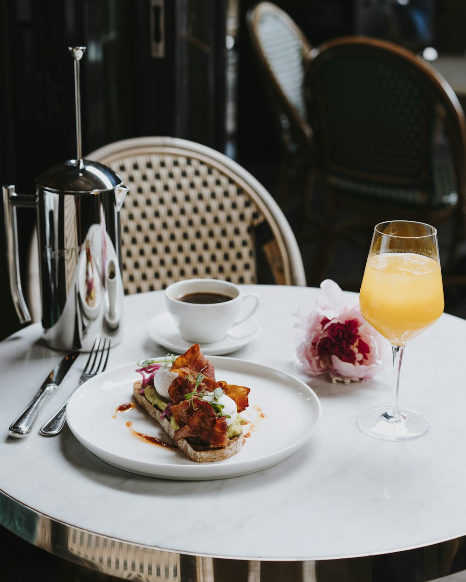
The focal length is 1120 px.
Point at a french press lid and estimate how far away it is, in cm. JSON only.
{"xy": [78, 166], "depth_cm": 134.9}
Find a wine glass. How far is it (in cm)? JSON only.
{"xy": [400, 309], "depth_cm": 120.0}
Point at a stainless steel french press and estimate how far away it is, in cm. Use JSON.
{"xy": [72, 247], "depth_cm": 134.3}
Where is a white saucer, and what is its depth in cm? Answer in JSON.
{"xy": [180, 345], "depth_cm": 136.9}
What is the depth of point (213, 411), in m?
1.120
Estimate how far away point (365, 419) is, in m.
1.215
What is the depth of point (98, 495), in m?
1.075
